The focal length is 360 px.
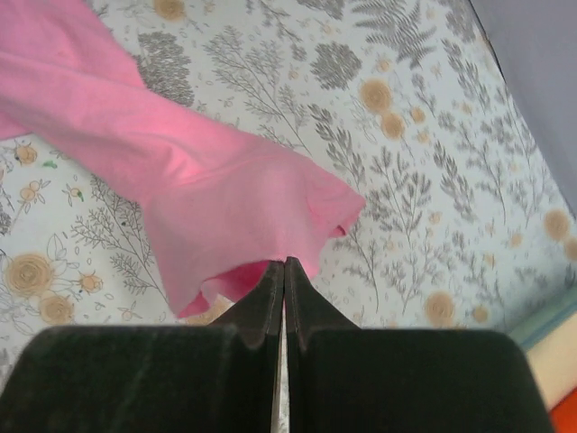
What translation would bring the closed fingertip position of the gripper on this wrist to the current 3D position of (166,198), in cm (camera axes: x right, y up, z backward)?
(-11.1, 3.9, -17.5)

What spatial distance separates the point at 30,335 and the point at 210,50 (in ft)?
1.106

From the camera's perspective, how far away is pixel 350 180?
0.405 meters

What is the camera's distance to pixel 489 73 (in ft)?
1.496

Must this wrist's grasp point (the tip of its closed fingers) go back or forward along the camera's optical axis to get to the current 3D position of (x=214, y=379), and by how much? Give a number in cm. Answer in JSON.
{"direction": "back", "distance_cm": 11.7}

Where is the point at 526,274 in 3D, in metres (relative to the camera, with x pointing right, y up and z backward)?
(0.300, -0.068, -0.441)

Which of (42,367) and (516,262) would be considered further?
(516,262)

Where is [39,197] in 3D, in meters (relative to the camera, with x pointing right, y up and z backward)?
(-0.242, 0.023, -0.340)

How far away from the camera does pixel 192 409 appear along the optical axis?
30 millimetres

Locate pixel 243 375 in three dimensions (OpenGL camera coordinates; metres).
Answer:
(-0.006, -0.021, -0.047)

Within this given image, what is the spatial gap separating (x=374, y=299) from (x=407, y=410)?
38.6 cm

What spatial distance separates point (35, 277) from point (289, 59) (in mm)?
347

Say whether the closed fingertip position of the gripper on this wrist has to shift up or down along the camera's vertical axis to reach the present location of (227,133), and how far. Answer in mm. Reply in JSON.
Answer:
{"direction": "up", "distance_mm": 105}

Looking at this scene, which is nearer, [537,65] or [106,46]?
[106,46]

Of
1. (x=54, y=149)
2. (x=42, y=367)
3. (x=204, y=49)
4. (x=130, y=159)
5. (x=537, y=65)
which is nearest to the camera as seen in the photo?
(x=42, y=367)

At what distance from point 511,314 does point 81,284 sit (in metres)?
0.488

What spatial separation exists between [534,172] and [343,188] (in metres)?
0.274

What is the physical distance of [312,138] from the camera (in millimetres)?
400

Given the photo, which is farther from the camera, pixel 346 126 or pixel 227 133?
pixel 346 126

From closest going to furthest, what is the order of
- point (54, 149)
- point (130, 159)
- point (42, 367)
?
point (42, 367), point (130, 159), point (54, 149)

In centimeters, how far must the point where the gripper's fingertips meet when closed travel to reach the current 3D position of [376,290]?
27.7

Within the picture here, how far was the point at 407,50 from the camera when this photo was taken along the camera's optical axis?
1.425ft

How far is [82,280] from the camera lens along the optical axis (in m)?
0.341

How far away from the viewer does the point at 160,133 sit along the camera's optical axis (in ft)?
1.058

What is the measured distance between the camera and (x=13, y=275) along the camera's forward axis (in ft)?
1.083

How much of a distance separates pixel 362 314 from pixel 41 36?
42.4 centimetres

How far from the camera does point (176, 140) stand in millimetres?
326
